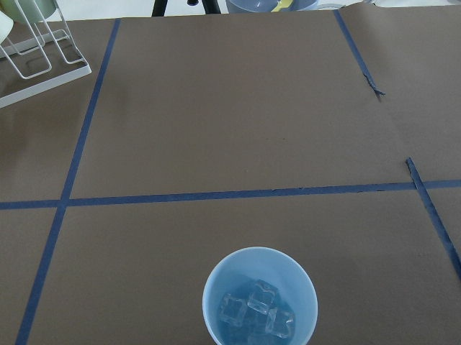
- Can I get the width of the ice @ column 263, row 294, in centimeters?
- 2 centimeters
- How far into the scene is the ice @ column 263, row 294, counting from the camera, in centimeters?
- Depth: 28 centimeters.
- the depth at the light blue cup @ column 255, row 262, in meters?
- It's roughly 0.26 meters from the lens.
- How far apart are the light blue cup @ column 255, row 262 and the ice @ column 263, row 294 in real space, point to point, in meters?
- About 0.04 meters apart.
